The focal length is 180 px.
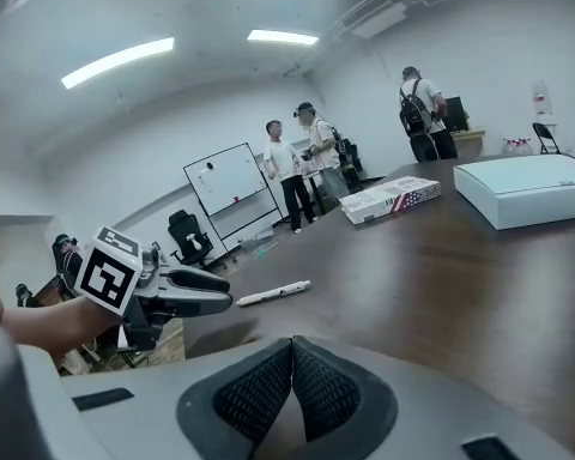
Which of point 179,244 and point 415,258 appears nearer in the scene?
point 415,258

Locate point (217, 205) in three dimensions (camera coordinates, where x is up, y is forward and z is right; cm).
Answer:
(42.3, 295.6, -117.8)

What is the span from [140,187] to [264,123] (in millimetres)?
2512

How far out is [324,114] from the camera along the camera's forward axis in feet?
13.280

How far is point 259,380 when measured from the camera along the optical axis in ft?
0.211

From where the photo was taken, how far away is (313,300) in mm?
255

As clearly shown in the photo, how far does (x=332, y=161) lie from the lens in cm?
233.7

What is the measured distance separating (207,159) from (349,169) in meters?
2.258

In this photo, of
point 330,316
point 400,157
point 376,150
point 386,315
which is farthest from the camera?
point 376,150

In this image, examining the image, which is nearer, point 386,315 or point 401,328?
point 401,328

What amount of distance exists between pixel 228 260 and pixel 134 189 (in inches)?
77.04

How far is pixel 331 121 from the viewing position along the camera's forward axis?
13.406 feet

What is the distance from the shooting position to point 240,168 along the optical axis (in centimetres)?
310.6

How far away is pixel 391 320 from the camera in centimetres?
16.8

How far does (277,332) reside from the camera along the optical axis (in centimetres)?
22.2

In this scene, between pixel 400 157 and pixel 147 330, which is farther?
pixel 400 157

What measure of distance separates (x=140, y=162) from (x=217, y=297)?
3.405 meters

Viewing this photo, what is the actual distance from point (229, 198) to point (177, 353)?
2.404 meters

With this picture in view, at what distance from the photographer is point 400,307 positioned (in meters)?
0.177

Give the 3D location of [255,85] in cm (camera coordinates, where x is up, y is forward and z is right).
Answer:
(299.2, 323.5, -67.1)

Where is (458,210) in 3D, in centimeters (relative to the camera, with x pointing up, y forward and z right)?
(5.0, 29.4, 35.8)

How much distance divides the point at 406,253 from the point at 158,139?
3.634 meters

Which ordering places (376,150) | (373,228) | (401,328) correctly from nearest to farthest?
1. (401,328)
2. (373,228)
3. (376,150)
